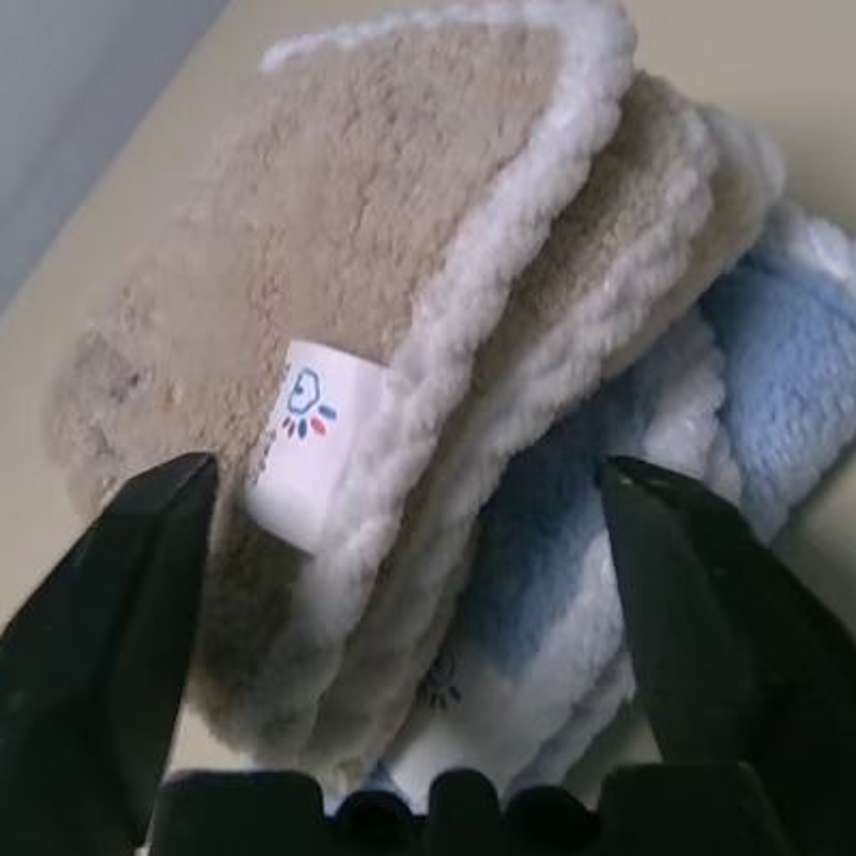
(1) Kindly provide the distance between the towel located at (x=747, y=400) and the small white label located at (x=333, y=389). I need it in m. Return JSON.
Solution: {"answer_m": 0.067}
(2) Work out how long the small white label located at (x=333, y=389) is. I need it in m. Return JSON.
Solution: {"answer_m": 0.026}
